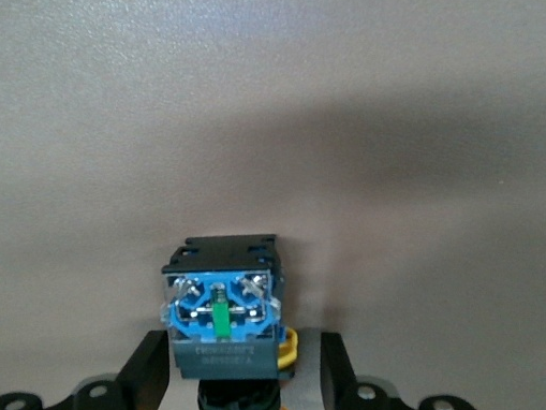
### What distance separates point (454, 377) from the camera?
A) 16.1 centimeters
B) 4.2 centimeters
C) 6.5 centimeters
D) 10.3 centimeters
A

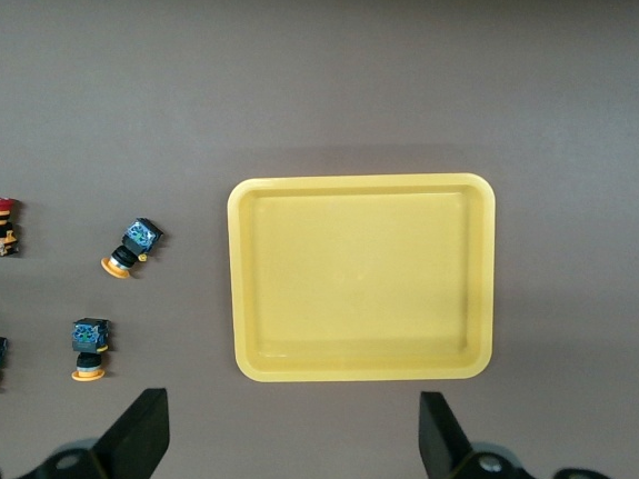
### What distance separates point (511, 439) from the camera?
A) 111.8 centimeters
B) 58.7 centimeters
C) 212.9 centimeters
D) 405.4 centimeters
B

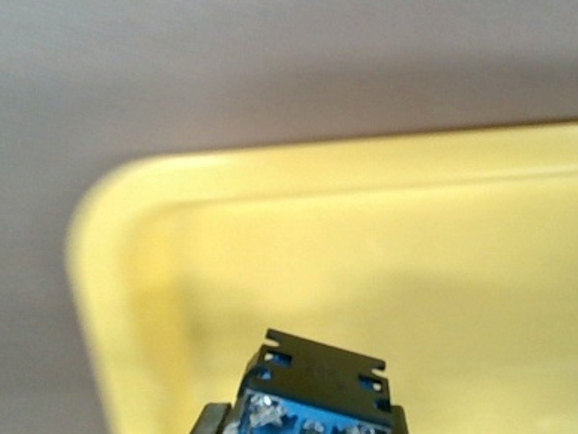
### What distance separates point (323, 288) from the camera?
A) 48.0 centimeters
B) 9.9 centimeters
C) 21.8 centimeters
C

